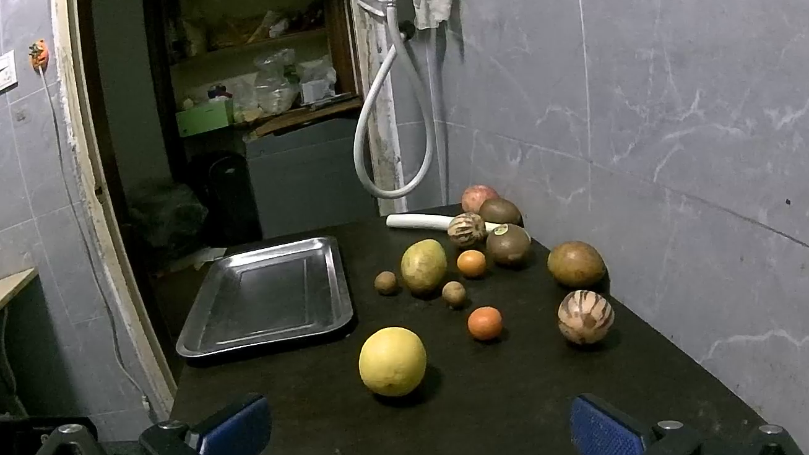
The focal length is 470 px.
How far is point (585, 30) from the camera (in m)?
0.437
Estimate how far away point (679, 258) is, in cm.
39.5
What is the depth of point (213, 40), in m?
1.907
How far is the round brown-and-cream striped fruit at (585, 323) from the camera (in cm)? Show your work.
Real span ~ 5.0 cm
Opposite edges: (585, 290), (585, 344)
Apparent span = 344 - 290 = 54 px
Depth = focal length * real span / apparent span = 470 * 5.0 / 54 = 43.5 cm
